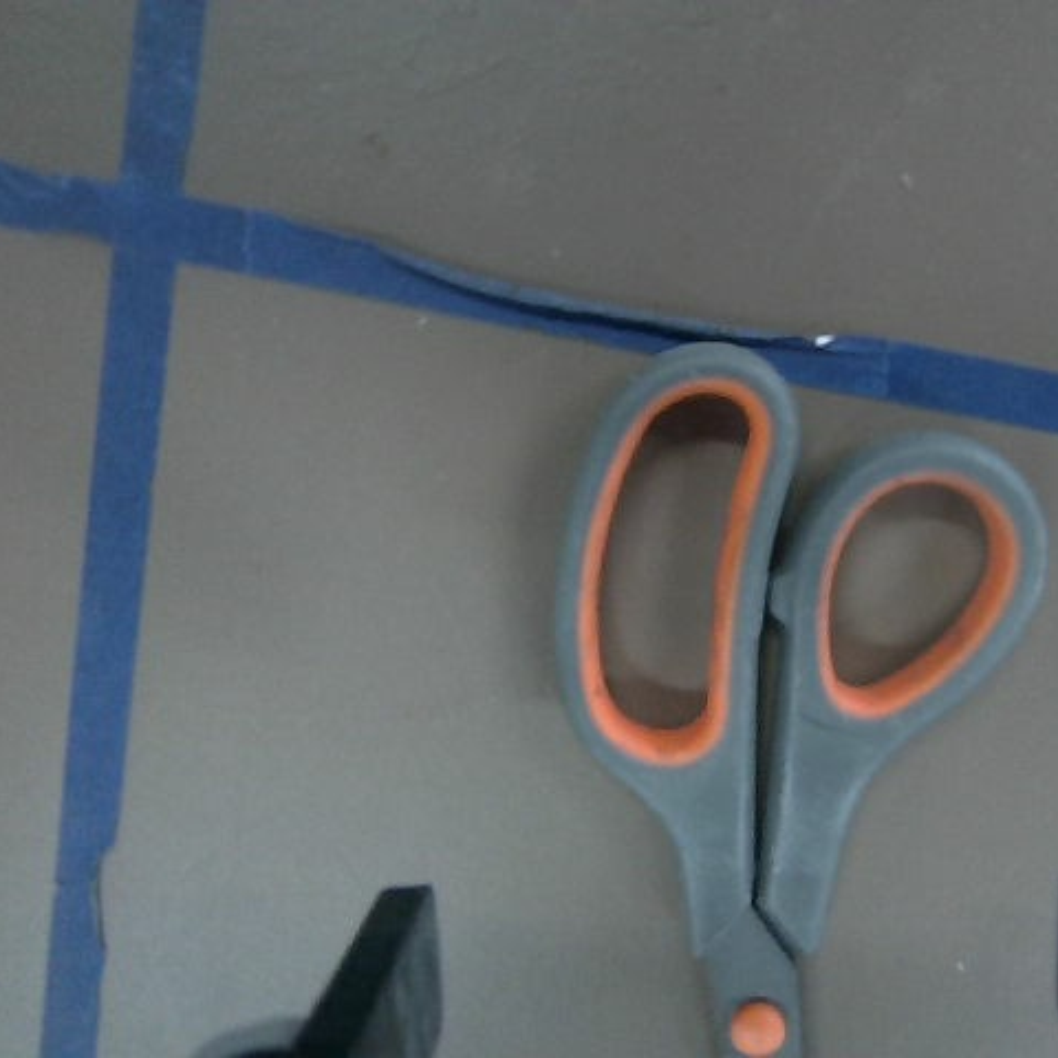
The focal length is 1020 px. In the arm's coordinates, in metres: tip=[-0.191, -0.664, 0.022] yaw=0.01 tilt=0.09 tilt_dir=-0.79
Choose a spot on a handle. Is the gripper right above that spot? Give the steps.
Handle: at (693, 772)
Going straight down, the gripper lands at: (726, 840)
Error right in the picture ≈ -0.006 m
Error up in the picture ≈ 0.013 m
Picture right, in the arm's axes = (cos(yaw), sin(yaw)) = (cos(0.01), sin(0.01)) = (1.000, 0.010)
Picture up, in the arm's axes = (-sin(yaw), cos(yaw)) = (-0.010, 1.000)
Move = error right × picture right + error up × picture up = -0.006 × (1.000, 0.010) + 0.013 × (-0.010, 1.000) = (-0.006, 0.013) m
New position = tip + move = (-0.191, -0.664) + (-0.006, 0.013) = (-0.197, -0.651) m
Distance to move = √((-0.006)² + 0.013²) = 0.014 m
Lined up (within 0.02 m)? 0.014 < 0.02, so yes
